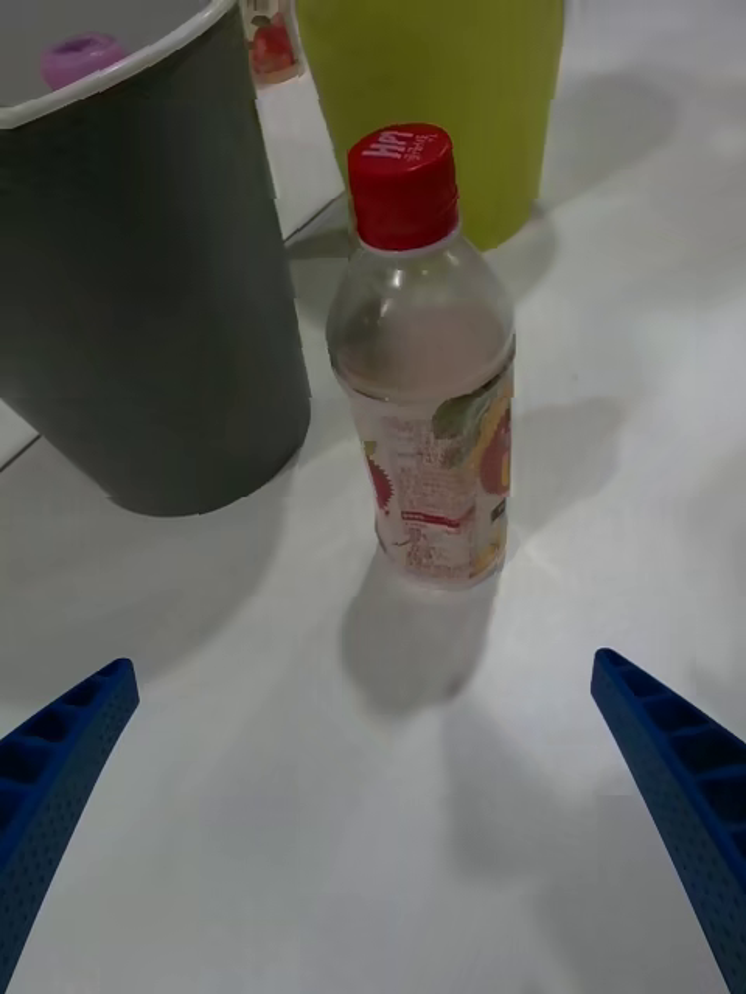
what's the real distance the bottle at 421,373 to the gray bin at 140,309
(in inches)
About 5.0 inches
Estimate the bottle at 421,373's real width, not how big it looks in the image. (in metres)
About 0.064 metres
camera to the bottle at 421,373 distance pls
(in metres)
About 0.199 metres
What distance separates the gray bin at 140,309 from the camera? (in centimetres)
About 24.9 centimetres
